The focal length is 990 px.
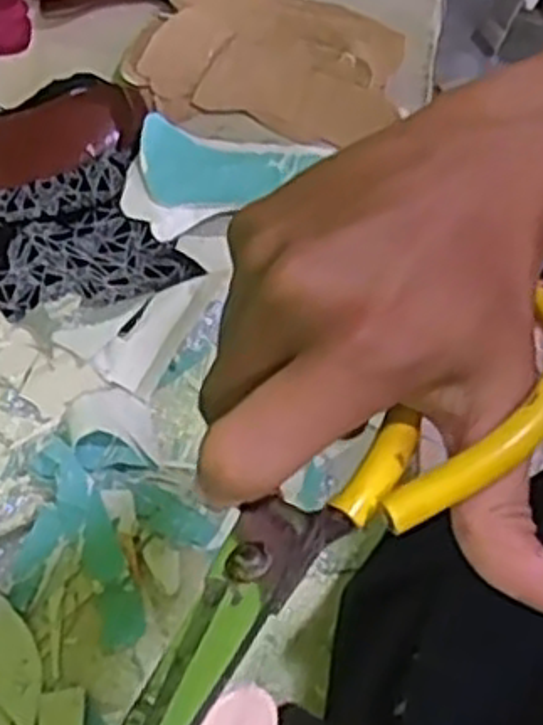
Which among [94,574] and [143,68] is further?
[143,68]

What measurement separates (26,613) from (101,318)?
212 millimetres

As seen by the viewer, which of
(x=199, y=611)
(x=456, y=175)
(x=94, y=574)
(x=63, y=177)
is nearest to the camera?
(x=199, y=611)

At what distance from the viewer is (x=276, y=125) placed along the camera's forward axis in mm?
821

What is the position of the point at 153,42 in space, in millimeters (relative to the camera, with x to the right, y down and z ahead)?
(-97, -265, 797)

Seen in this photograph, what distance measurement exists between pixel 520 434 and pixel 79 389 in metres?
0.488

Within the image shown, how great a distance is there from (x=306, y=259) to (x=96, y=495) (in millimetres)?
454

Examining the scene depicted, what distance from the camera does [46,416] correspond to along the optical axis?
2.316 ft

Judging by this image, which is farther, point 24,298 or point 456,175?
point 24,298

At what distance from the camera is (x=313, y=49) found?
0.814 m

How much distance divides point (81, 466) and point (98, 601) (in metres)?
0.089

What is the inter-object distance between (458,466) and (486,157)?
92mm

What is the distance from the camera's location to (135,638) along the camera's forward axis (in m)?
0.660

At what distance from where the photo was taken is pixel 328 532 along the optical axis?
10.40 inches

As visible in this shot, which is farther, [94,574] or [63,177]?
[63,177]

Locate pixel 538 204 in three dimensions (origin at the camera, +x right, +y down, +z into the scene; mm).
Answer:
(79, -47, 297)

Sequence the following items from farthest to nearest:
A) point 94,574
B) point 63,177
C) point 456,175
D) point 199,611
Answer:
point 63,177 → point 94,574 → point 456,175 → point 199,611

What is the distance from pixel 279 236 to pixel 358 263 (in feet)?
0.082

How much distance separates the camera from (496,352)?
0.891 feet

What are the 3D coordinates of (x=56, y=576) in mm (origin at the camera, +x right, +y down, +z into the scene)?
(-143, 141, 665)

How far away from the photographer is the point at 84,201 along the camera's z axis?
2.459ft

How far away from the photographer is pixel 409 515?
0.848 ft

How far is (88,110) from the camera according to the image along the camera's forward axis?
2.523 feet
